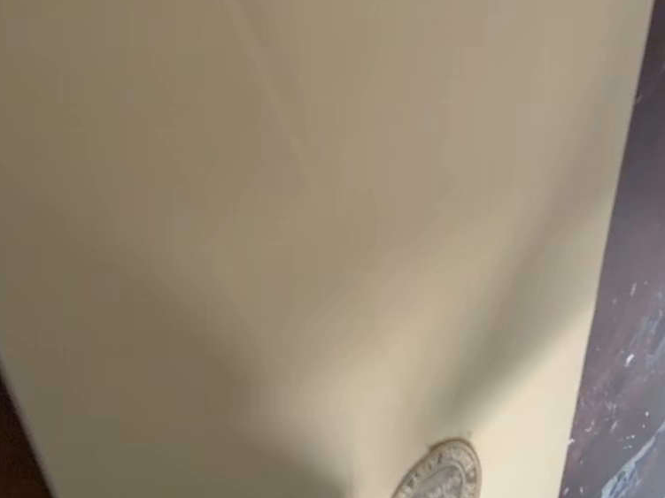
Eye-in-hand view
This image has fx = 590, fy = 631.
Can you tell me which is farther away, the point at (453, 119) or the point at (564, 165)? point at (564, 165)
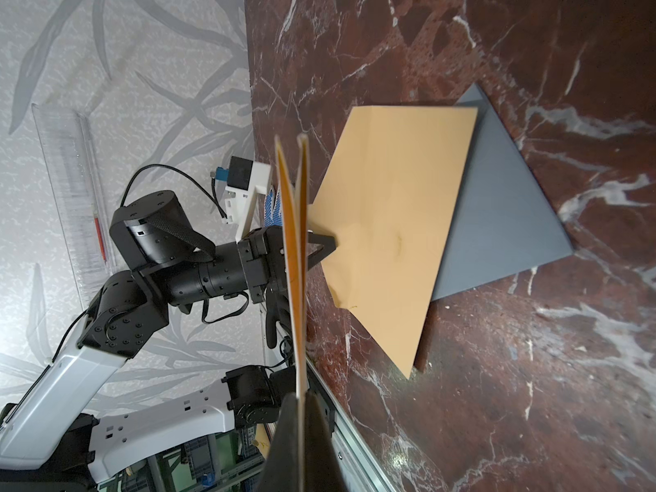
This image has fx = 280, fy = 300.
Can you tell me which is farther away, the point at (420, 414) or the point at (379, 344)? point at (379, 344)
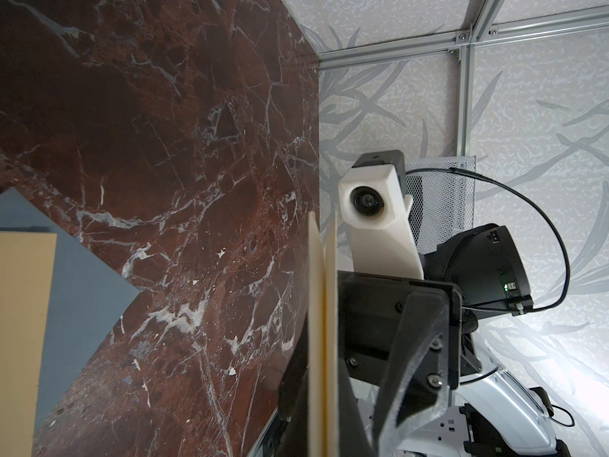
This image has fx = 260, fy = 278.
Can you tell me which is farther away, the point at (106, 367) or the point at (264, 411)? point at (264, 411)
